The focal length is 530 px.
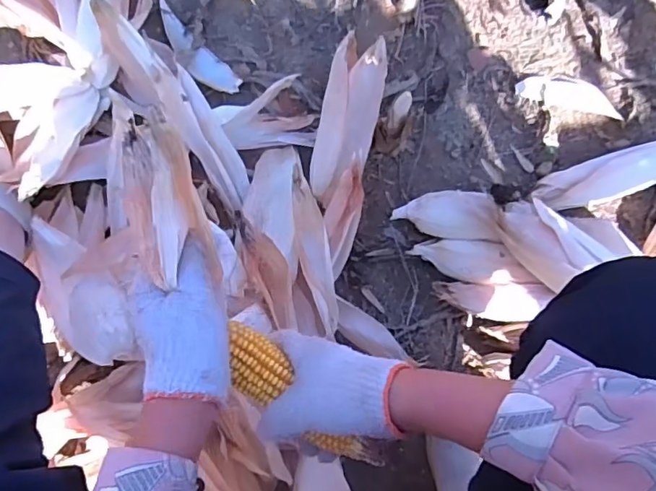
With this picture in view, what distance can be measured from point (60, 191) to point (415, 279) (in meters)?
0.49

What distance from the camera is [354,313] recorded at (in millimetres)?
680

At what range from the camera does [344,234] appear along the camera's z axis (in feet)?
2.22

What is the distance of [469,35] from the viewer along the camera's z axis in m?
0.77

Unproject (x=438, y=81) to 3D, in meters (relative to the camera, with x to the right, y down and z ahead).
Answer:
(0.160, -0.238, 0.759)

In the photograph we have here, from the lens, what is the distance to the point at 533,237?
0.65 metres

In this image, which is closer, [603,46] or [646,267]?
[646,267]

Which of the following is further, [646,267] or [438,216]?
[438,216]

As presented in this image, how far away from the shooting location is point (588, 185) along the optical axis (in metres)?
0.70

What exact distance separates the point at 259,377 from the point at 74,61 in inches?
19.95

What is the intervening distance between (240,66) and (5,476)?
583mm

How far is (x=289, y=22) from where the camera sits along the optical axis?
759mm

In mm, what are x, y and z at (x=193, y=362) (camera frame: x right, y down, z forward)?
(-91, 79, 355)

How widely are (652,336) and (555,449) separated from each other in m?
0.15

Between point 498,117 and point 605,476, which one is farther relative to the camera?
point 498,117

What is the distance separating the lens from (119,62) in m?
0.65

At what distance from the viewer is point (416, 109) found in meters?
0.76

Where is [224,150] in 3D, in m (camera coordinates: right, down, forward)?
(-0.137, -0.126, 0.694)

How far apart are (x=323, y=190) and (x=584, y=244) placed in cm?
33.5

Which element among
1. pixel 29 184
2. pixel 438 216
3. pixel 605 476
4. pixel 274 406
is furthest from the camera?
pixel 438 216

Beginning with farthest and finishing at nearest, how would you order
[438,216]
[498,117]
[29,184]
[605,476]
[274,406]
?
1. [498,117]
2. [438,216]
3. [29,184]
4. [274,406]
5. [605,476]

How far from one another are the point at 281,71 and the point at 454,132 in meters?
0.26

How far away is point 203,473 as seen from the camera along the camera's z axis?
0.62 meters
